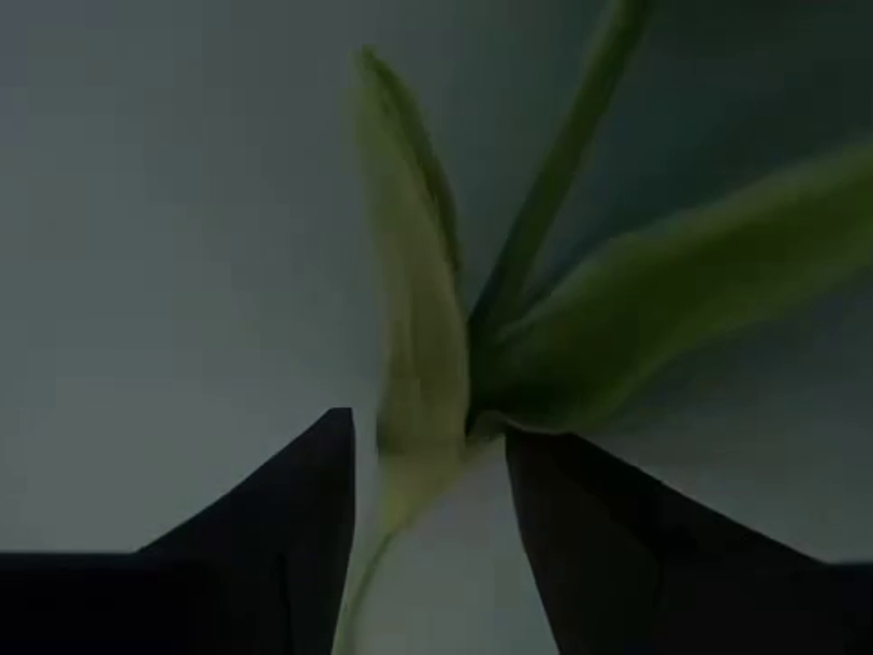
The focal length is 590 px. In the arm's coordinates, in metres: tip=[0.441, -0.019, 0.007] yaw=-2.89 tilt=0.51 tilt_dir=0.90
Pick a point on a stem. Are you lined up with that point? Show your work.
Stem: pixel (617, 37)
Where the gripper would land: (450, 404)
Gap right in the picture ≈ 0.015 m
Gap up in the picture ≈ 0.065 m
Picture right, in the arm's axes = (cos(yaw), sin(yaw)) = (cos(-2.89), sin(-2.89)) = (-0.969, -0.249)
Picture up, in the arm's axes = (-sin(yaw), cos(yaw)) = (0.249, -0.969)
Move = gap right × picture right + gap up × picture up = 0.015 × (-0.969, -0.249) + 0.065 × (0.249, -0.969) = (0.002, -0.067) m
New position = tip + move = (0.441, -0.019) + (0.002, -0.067) = (0.443, -0.086) m
Length of the move = √(0.002² + (-0.067)²) = 0.067 m
Lined up (within 0.02 m)? 0.067 ≥ 0.02, so no
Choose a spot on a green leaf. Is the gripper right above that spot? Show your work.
Green leaf: pixel (710, 272)
Where the gripper would land: (450, 404)
Gap right in the picture ≈ 0.034 m
Gap up in the picture ≈ 0.037 m
Picture right, in the arm's axes = (cos(yaw), sin(yaw)) = (cos(-2.89), sin(-2.89)) = (-0.969, -0.249)
Picture up, in the arm's axes = (-sin(yaw), cos(yaw)) = (0.249, -0.969)
Move = gap right × picture right + gap up × picture up = 0.034 × (-0.969, -0.249) + 0.037 × (0.249, -0.969) = (-0.024, -0.044) m
New position = tip + move = (0.441, -0.019) + (-0.024, -0.044) = (0.417, -0.063) m
Length of the move = √((-0.024)² + (-0.044)²) = 0.050 m
Lined up (within 0.02 m)? 0.050 ≥ 0.02, so no
